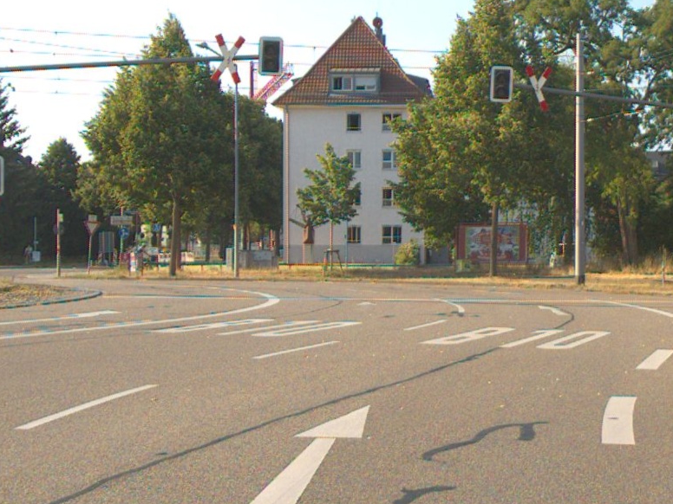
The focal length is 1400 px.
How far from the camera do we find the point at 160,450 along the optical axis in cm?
1012

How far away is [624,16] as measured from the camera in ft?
195

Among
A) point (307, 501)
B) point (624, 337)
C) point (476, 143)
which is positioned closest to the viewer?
point (307, 501)

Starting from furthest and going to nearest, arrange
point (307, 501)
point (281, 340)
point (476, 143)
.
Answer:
point (476, 143) → point (281, 340) → point (307, 501)

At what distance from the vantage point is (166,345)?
62.8 feet

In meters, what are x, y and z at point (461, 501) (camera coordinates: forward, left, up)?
(8.13, -0.73, -1.39)

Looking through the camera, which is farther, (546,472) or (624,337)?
(624,337)

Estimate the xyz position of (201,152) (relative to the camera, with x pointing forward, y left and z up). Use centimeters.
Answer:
(6732, 638, 450)

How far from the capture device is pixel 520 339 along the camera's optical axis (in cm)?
2053

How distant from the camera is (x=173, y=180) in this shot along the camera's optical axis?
70.8 m

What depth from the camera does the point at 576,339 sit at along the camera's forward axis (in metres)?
20.6

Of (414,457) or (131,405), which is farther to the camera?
(131,405)

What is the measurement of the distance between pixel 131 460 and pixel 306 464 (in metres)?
1.22

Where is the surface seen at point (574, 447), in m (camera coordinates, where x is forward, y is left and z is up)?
(10.26, -1.76, -1.38)

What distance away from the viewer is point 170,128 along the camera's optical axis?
67881 millimetres

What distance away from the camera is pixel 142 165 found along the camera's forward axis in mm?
67348

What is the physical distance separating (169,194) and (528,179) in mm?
24826

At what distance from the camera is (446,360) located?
17.3 meters

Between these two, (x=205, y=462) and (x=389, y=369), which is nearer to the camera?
(x=205, y=462)

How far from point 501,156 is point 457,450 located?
45.5m

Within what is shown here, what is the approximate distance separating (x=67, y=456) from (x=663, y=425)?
4755 mm

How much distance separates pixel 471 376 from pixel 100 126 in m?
54.4

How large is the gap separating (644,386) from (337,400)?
3364mm
